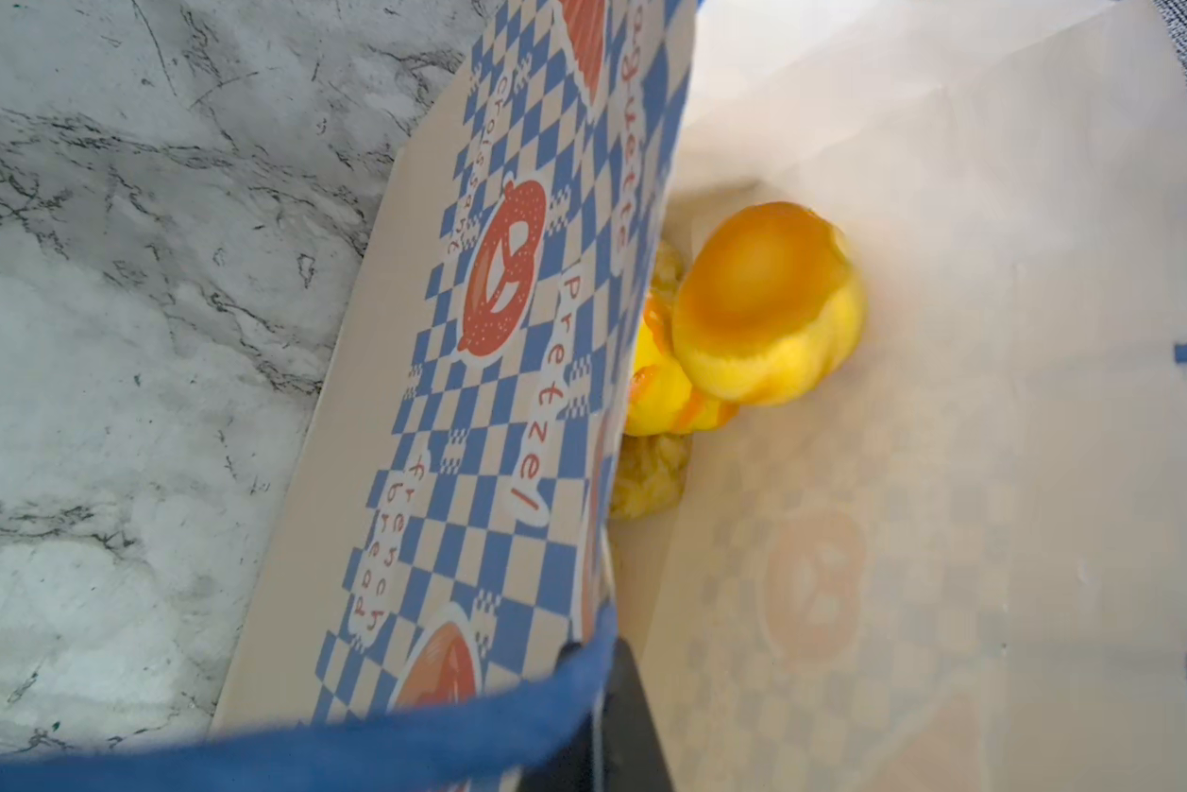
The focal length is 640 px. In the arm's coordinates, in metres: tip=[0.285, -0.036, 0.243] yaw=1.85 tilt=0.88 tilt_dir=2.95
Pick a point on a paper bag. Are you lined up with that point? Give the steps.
Paper bag: at (1014, 210)
Where the gripper would land if it went straight down: (327, 570)
Offset right in the picture ≈ 0.164 m
Offset up in the picture ≈ 0.109 m
Picture right, in the arm's axes = (cos(yaw), sin(yaw)) = (cos(1.85), sin(1.85)) = (-0.276, 0.961)
Picture up, in the arm's axes = (-sin(yaw), cos(yaw)) = (-0.961, -0.276)
Move = offset right × picture right + offset up × picture up = 0.164 × (-0.276, 0.961) + 0.109 × (-0.961, -0.276) = (-0.150, 0.128) m
Goal = tip + move = (0.285, -0.036) + (-0.150, 0.128) = (0.135, 0.092) m
Distance to move = √((-0.150)² + 0.128²) = 0.197 m
Lined up (within 0.02 m)? 0.197 ≥ 0.02, so no
